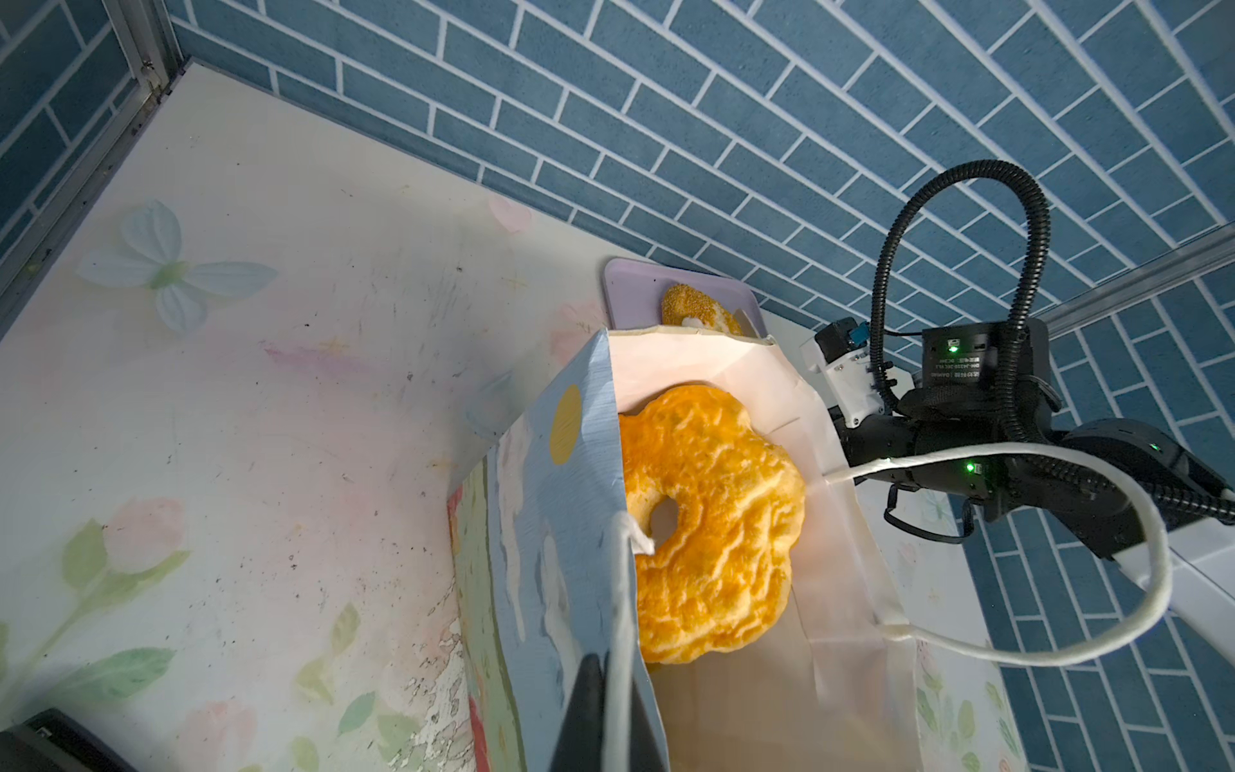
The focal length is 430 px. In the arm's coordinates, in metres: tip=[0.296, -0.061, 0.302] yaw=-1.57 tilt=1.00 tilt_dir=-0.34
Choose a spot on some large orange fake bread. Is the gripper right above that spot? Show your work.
Large orange fake bread: pixel (714, 580)
Spot straight below the gripper: (420, 656)
Error right in the image ≈ 0.090 m
Error up in the image ≈ 0.028 m
Image right, in the arm's axes = (cos(yaw), sin(yaw)) = (cos(-1.57), sin(-1.57)) = (0.001, -1.000)
Image up, in the arm's axes = (-sin(yaw), cos(yaw)) = (1.000, 0.001)
Move = error right × image right + error up × image up = 0.090 × (0.001, -1.000) + 0.028 × (1.000, 0.001) = (0.028, -0.090) m
Target = tip + move = (0.296, -0.061) + (0.028, -0.090) = (0.324, -0.151) m
Distance to move = √(0.028² + (-0.090)²) = 0.094 m
Lined up (within 0.02 m)? 0.094 ≥ 0.02, so no
